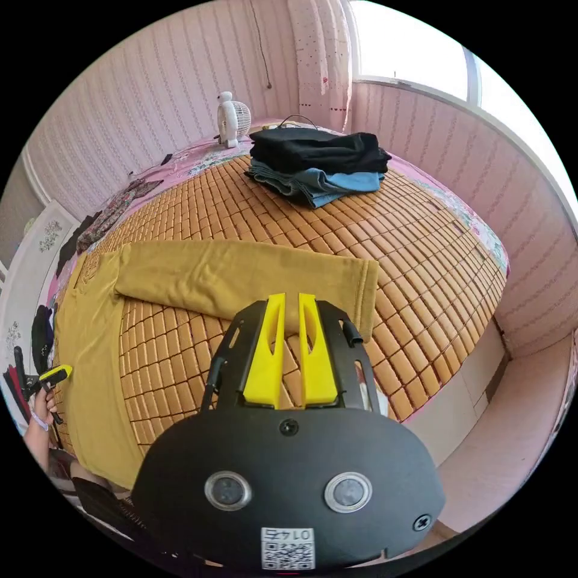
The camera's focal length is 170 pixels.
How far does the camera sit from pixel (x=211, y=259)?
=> 9.5 in
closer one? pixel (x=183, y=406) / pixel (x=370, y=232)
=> pixel (x=183, y=406)
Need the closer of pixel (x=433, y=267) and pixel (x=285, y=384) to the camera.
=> pixel (x=285, y=384)
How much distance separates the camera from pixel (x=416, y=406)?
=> 5.0 in
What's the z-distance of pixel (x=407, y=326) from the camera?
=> 6.6 in
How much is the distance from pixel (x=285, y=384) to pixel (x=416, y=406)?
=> 5.8 in
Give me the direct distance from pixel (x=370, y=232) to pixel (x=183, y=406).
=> 13.7 in
